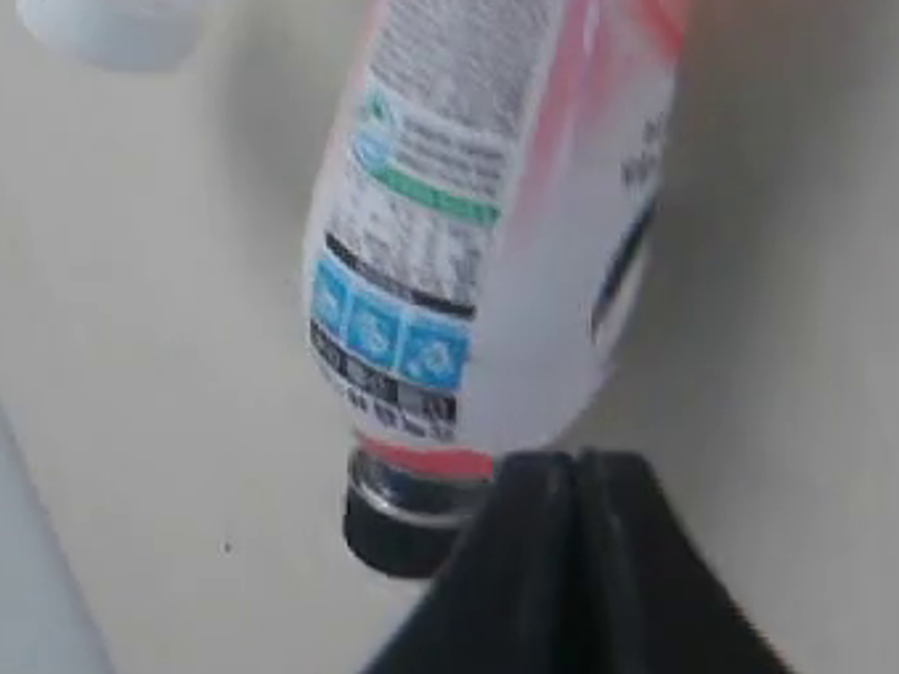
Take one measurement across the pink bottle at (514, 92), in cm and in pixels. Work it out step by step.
Physical span ≈ 5.7 cm
Endpoints: (359, 66), (670, 119)
Apparent span = sqrt((670 - 359)^2 + (119 - 66)^2) = 315 px
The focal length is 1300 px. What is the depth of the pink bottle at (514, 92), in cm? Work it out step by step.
Distance = focal length * physical span / apparent span = 1300 * 5.7 / 315 = 23.5 cm
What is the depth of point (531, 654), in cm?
8.3
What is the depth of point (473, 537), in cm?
9.8
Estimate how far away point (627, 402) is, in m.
0.296
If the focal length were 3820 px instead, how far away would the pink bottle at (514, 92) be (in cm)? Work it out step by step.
Distance = focal length * physical span / apparent span = 3820 * 5.7 / 315 = 69.1 cm
